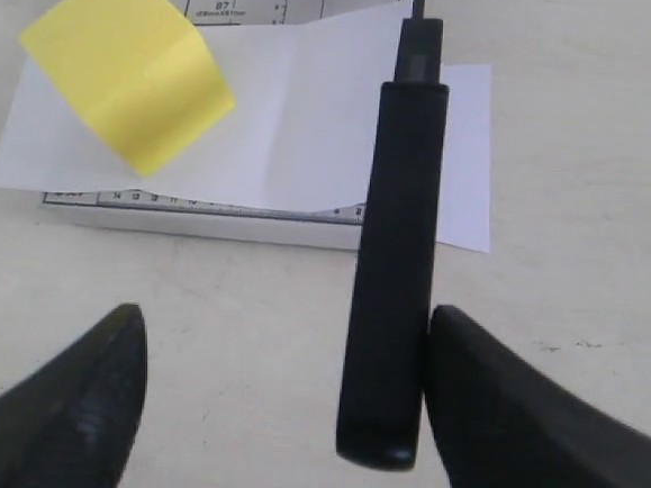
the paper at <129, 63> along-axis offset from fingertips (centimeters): 13.1
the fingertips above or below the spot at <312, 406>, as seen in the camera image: above
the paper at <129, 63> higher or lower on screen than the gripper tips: higher
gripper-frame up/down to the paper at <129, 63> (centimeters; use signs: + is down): -4.5
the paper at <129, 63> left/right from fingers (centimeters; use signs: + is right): -6.2
